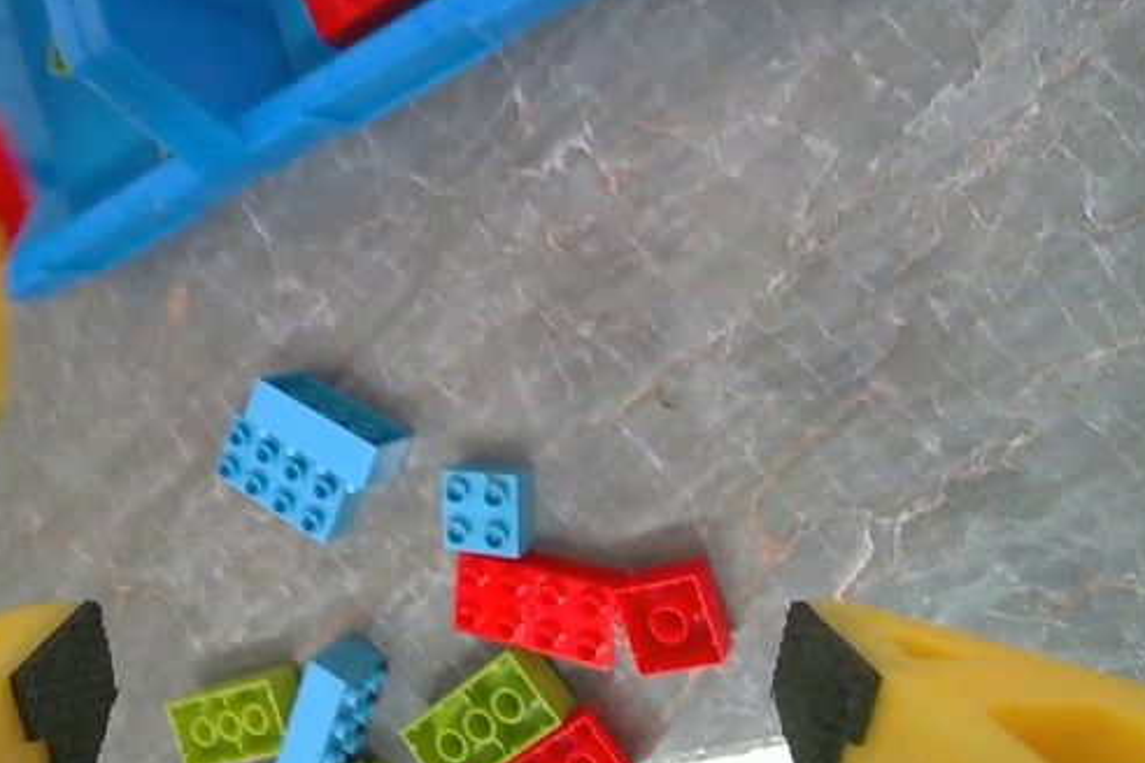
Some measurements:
A puck slides from the light blue rectangular brick at pixel (313, 417) horizontally toward the left border of the image. Will it go over the image's central vertical line?
a) yes
b) no
b

To get the light blue rectangular brick at pixel (313, 417) out of the picture by the shortest sideways route, do I slide it left or right?
a) right
b) left
b

